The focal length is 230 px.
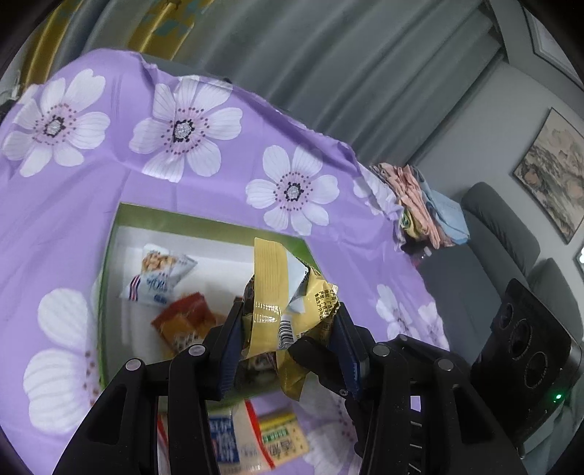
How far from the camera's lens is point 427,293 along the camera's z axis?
73.0 cm

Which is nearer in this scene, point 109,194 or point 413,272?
point 109,194

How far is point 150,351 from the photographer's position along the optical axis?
17.7 cm

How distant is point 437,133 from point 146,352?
5.712 ft

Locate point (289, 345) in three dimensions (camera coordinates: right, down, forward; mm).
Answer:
(0, 50, 111)

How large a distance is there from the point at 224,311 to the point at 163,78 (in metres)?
0.397

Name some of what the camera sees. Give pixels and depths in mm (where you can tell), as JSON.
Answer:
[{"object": "orange-red packet", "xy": [186, 322], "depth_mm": 178}, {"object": "crumpled yellow snack packet", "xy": [292, 303], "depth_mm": 105}, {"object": "white-blue snack bag", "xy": [157, 278], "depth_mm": 193}, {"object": "green-rimmed white box", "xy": [120, 227], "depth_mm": 205}, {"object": "purple floral cloth", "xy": [164, 128], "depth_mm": 328}, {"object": "grey sofa", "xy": [504, 238]}]

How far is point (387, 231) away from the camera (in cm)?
70.9

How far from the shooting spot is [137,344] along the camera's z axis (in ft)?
0.565

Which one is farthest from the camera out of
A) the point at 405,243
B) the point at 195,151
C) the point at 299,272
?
the point at 405,243

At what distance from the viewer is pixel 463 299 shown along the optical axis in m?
0.676

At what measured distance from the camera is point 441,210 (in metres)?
0.811

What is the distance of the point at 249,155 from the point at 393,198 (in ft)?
1.678

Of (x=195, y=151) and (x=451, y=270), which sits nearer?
(x=195, y=151)

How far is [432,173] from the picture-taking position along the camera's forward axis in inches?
48.41

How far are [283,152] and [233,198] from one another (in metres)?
0.158

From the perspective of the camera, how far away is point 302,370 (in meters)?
0.119

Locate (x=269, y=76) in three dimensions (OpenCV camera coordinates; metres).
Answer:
(-0.080, -0.673, 0.683)
